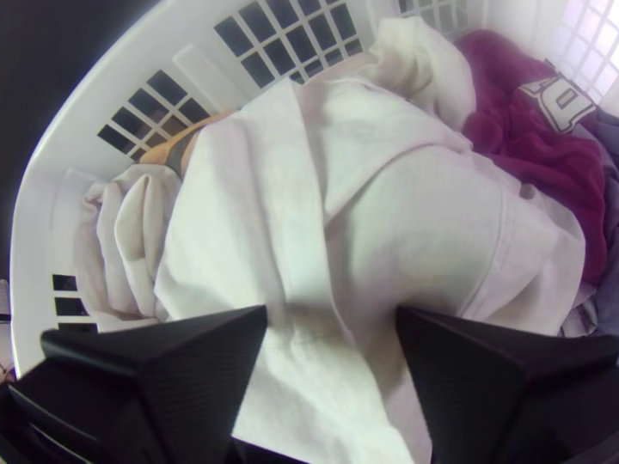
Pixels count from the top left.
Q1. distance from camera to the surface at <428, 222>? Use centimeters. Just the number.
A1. 9.3

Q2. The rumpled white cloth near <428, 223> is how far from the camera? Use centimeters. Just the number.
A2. 9.3

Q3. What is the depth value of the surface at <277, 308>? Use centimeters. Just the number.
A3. 10.5

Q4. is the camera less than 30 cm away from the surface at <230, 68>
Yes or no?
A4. yes

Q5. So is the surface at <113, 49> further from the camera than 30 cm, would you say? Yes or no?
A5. no

